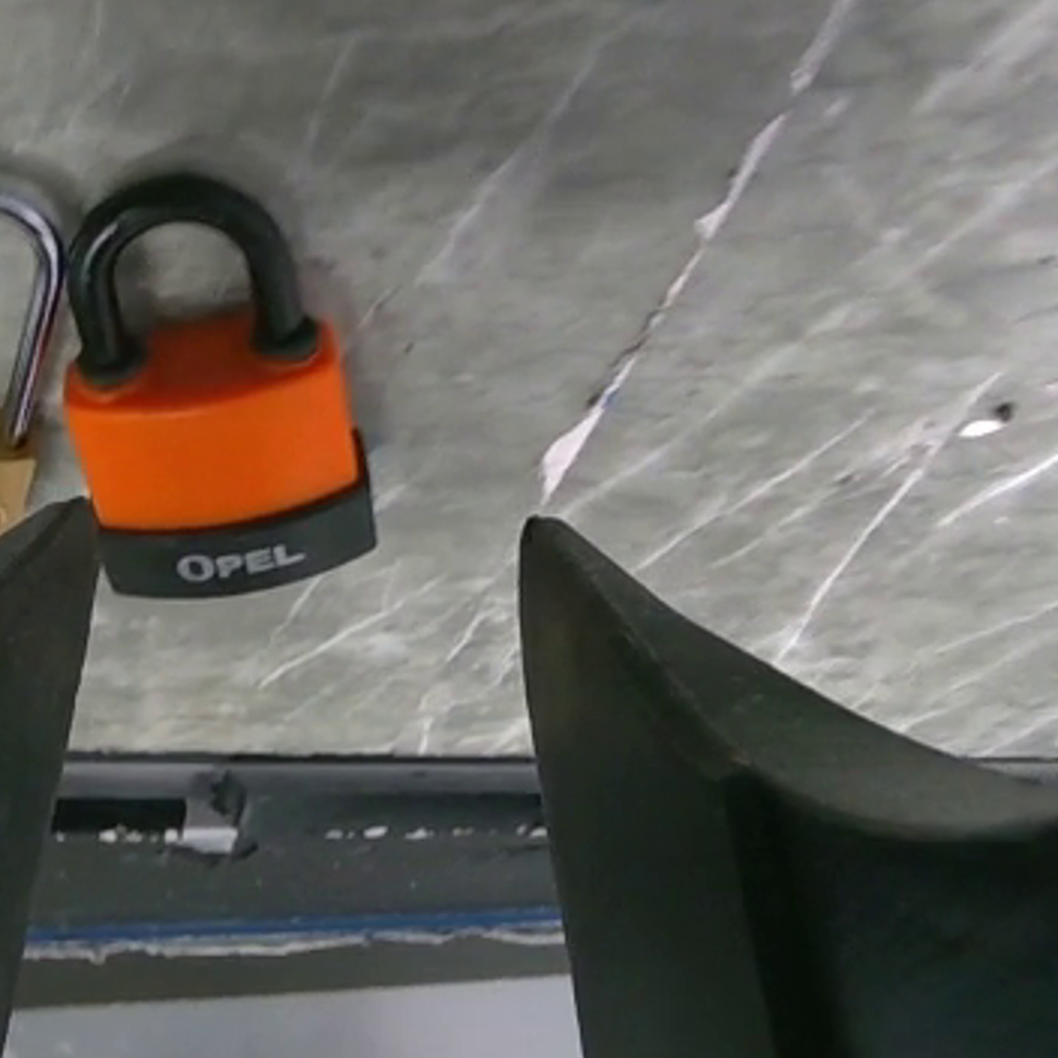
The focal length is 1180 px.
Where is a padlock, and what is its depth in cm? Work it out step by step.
Position in the image: (220, 452)
Endpoints: (66, 418), (338, 352)
Apparent size = sqrt((338 - 66)^2 + (418 - 352)^2) = 280 px
True size ≈ 4.1 cm
Depth = focal length * true size / apparent size = 1180 * 4.1 / 280 = 17.3 cm
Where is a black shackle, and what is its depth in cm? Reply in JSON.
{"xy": [160, 202], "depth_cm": 16.1}
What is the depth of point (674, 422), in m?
0.22
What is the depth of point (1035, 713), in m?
0.34
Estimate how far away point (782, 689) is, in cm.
9.0
